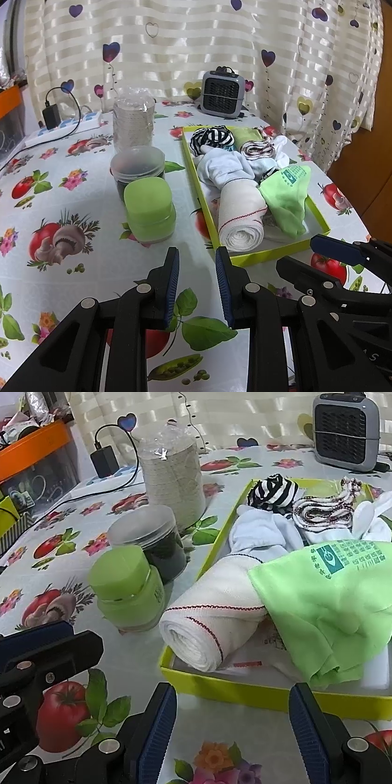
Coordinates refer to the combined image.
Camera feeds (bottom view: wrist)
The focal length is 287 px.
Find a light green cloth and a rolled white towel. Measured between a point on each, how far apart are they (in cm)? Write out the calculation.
Light green cloth: pixel (335, 604), depth ≈ 15.8 cm
Rolled white towel: pixel (209, 622), depth ≈ 15.4 cm
Difference across the image ≈ 7.3 cm
Depth difference = 15.8 − 15.4 = 0.4 cm
Straight-line distance = √(difference across the image² + depth difference²) = √(7.3² + 0.4²) = 7.3 cm
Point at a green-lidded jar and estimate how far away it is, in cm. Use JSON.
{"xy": [125, 590], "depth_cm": 20.7}
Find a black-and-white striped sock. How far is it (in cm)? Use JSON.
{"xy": [274, 490], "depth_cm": 23.7}
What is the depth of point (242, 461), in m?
0.502
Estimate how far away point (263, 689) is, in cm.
15.8
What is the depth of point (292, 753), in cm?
15.5
